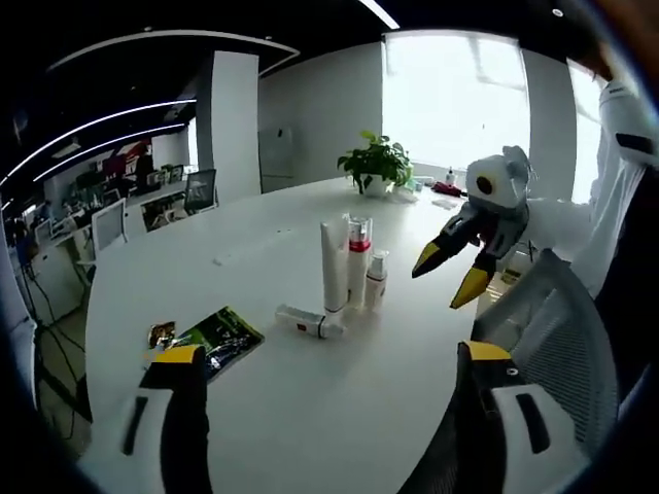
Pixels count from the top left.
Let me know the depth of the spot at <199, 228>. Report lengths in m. 0.76m
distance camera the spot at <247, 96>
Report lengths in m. 2.38m
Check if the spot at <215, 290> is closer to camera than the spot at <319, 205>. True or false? true
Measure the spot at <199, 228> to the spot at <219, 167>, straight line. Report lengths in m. 2.20m
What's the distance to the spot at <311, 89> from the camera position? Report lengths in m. 2.67m
